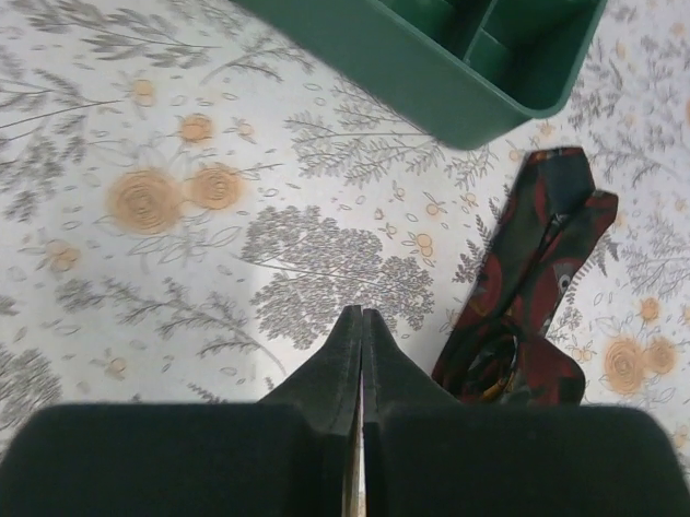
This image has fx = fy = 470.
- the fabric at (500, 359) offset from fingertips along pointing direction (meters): 0.057
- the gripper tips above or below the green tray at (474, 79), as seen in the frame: below
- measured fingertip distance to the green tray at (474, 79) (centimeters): 17.6
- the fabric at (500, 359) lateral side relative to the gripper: right
